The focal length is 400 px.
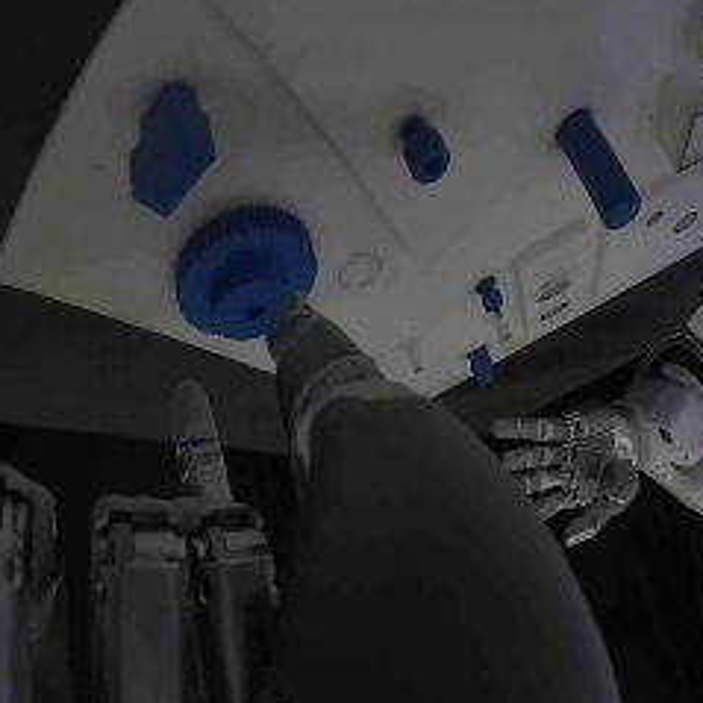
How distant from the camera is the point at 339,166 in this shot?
0.484 ft

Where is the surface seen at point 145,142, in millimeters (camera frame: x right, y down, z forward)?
(-53, -48, 95)

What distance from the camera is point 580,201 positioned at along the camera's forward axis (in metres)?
0.214

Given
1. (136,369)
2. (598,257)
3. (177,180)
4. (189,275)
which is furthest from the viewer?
(598,257)

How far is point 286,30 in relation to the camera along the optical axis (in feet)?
0.297

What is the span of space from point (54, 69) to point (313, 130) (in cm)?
8.2

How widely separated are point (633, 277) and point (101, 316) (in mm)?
413

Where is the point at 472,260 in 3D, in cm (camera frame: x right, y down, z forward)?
(7.1, -4.4, 23.3)

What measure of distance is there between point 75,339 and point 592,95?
0.241 meters

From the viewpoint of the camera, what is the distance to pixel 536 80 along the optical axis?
0.412 ft

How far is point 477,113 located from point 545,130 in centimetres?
3.6

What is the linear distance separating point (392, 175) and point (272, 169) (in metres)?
0.043

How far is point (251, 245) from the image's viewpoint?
148 millimetres

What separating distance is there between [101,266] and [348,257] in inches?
4.37

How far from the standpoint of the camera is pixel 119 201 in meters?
0.120

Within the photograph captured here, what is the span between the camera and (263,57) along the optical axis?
3.71 inches

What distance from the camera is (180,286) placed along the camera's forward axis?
14.7 centimetres

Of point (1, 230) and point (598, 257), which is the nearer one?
point (1, 230)

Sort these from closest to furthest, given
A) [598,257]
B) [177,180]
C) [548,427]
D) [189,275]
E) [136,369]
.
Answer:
[177,180] < [189,275] < [136,369] < [598,257] < [548,427]

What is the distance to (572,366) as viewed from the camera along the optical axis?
1.784 feet

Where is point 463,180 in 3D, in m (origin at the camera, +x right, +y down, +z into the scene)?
(0.045, -0.056, 0.157)

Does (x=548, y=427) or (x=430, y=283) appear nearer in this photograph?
(x=430, y=283)

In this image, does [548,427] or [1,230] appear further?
[548,427]
